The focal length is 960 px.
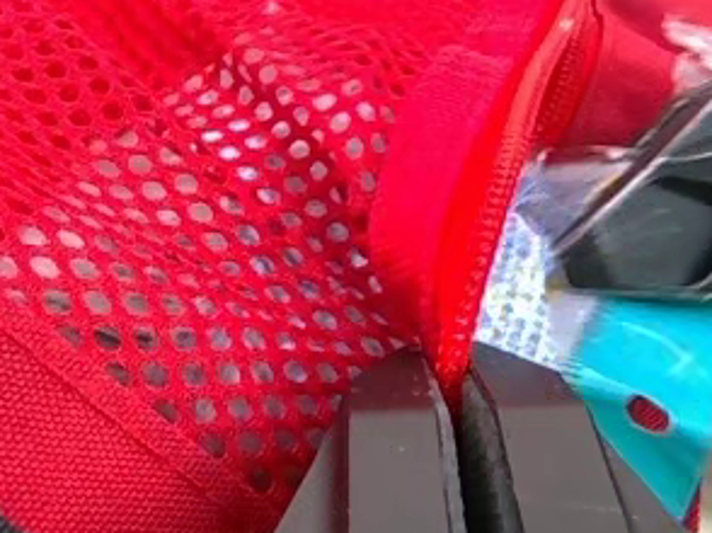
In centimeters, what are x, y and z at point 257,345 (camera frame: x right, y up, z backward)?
(-1.1, -0.9, -10.6)

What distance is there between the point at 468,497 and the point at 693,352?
0.052m

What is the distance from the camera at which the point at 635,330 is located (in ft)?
0.372

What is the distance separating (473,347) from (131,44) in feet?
0.236

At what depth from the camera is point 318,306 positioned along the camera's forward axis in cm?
11.1

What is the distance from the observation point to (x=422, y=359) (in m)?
0.089

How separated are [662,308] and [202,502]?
60 mm

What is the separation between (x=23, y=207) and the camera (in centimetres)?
10.5

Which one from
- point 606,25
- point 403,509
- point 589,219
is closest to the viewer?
point 403,509

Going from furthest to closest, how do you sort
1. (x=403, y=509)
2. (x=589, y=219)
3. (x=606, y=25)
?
(x=606, y=25) → (x=589, y=219) → (x=403, y=509)

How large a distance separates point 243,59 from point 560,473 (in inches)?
3.23

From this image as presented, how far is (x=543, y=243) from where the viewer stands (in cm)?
11.5

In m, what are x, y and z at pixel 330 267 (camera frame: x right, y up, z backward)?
(-0.003, 0.000, -0.115)

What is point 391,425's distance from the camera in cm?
7.4

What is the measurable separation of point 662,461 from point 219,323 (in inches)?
2.10

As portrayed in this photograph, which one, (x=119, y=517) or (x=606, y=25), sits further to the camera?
(x=606, y=25)

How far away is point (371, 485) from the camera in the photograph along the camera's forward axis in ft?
0.225

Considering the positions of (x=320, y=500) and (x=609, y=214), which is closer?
(x=320, y=500)

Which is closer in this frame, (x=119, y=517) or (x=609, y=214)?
(x=119, y=517)

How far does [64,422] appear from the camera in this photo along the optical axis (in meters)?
0.089

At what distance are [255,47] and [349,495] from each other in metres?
0.081

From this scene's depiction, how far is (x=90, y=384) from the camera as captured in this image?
92 mm

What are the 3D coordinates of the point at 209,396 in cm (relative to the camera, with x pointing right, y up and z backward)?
(-1.5, -1.3, -9.8)
